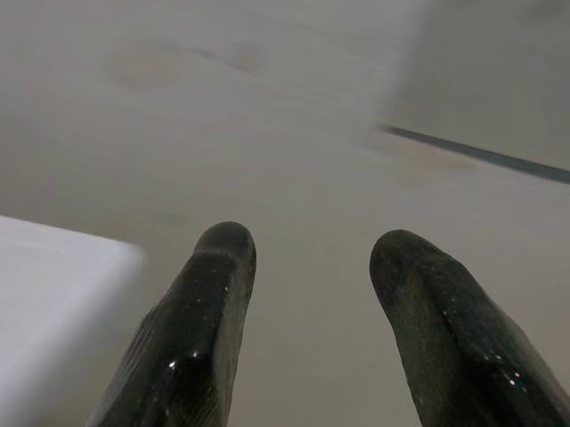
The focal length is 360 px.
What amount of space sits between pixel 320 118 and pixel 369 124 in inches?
2.08

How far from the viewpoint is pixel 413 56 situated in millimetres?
360

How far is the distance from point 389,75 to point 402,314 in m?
0.337

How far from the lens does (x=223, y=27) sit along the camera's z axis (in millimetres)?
362

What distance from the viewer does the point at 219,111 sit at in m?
0.395

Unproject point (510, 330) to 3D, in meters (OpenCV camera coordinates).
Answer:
(0.037, 0.020, 0.060)

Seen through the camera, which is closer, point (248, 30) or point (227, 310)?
point (227, 310)

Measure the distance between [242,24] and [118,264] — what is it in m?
0.259

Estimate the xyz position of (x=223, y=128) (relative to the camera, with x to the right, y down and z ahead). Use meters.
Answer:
(-0.071, -0.093, 0.402)

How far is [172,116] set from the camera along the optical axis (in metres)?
0.399

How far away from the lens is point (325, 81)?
37.6cm

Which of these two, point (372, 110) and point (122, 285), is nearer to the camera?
point (122, 285)

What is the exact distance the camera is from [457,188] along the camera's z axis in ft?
1.347

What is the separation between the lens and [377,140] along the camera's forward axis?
39.5cm

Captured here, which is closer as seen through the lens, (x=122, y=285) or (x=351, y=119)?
(x=122, y=285)

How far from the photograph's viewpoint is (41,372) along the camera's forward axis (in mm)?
216

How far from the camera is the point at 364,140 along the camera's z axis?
39.6 cm

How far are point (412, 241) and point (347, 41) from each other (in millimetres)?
325

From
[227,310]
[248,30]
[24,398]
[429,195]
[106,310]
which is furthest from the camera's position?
[429,195]

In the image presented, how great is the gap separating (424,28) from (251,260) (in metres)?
0.347

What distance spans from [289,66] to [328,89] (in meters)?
0.047

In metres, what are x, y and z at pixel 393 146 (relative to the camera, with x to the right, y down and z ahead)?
(0.114, -0.072, 0.396)

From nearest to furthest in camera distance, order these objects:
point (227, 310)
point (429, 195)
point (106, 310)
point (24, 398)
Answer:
point (227, 310) → point (24, 398) → point (106, 310) → point (429, 195)
